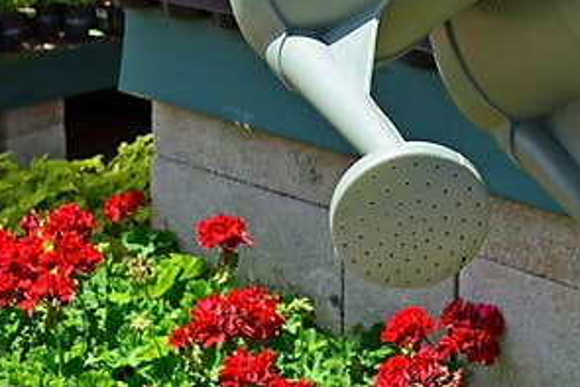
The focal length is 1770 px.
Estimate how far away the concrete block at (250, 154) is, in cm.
323.8
